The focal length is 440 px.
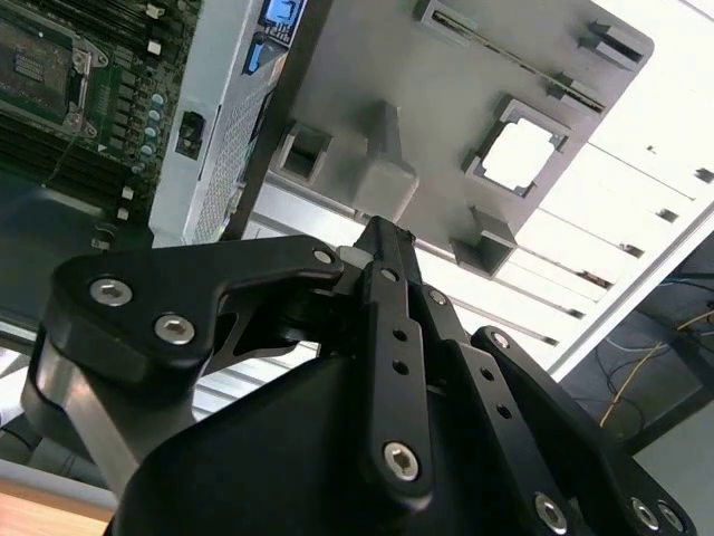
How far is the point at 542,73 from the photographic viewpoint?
1.024 feet

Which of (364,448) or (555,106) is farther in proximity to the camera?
(555,106)

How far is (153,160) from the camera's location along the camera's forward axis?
34.7 centimetres

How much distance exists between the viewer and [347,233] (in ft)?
1.300

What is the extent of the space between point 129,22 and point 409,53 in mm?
192

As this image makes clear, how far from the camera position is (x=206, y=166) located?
0.648ft

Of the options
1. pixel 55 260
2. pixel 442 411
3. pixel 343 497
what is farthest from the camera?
pixel 55 260

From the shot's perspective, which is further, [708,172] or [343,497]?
[708,172]

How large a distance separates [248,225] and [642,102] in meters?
0.330

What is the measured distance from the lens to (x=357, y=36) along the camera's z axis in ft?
1.002

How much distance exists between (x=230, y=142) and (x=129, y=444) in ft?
0.651

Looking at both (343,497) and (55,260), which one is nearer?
(343,497)

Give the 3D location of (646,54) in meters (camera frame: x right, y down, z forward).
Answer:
(0.190, -0.138, 0.285)

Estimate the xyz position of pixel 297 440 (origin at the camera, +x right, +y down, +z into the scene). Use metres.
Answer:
(-0.009, 0.027, 0.067)

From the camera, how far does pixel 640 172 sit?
1.169 ft

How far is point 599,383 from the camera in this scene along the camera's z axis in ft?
5.280

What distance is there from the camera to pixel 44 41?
0.994ft

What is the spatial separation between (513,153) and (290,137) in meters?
0.165

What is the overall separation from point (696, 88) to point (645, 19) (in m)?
0.069

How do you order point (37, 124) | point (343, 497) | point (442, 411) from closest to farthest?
point (343, 497)
point (442, 411)
point (37, 124)

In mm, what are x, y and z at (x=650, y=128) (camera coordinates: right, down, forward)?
(229, -106, 338)

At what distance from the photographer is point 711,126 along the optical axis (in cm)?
33.5

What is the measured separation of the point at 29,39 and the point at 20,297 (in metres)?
0.180
